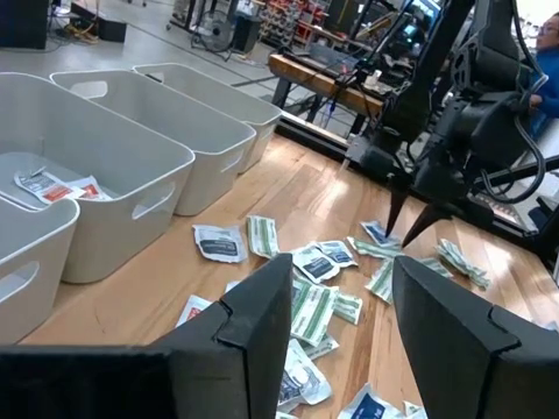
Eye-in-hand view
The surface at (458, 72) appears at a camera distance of 0.468 metres.
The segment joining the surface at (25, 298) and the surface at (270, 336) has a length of 0.214 metres.
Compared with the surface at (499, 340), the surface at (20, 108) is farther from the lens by 0.336 metres.
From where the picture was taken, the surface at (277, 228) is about 0.468 metres away.
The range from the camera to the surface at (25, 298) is 0.231 metres.
